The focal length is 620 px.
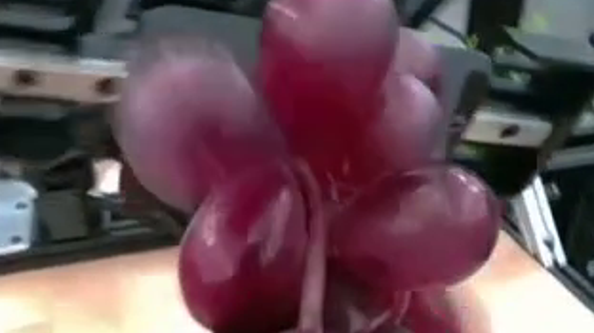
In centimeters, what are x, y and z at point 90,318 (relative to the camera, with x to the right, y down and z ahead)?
(-15.1, 11.1, 43.2)

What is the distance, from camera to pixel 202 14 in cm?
13.6

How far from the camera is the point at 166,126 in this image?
0.10 m

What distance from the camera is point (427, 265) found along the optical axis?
9.4 cm

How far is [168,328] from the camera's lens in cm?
42.6

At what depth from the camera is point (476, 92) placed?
15.9 cm

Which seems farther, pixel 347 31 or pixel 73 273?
pixel 73 273

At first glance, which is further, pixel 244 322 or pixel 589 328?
pixel 589 328

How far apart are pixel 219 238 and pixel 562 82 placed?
140mm

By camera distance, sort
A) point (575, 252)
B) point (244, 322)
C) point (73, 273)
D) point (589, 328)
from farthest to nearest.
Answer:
point (575, 252), point (73, 273), point (589, 328), point (244, 322)

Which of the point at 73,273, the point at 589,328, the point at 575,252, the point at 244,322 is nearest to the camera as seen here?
the point at 244,322

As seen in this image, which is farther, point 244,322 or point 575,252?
point 575,252

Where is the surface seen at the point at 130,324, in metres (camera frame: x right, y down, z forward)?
(-0.120, 0.113, 0.428)

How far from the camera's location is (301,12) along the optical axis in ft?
0.31

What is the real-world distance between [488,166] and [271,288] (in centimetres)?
14.4

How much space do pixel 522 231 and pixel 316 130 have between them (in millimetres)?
465

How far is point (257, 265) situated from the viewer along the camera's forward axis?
83 millimetres

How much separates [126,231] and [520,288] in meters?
0.31

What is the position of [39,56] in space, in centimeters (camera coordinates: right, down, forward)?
(-6.1, -2.6, 14.2)

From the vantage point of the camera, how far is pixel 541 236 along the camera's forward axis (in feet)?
1.67

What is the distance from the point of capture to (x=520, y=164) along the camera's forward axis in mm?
209

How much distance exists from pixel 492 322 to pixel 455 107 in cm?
32.7
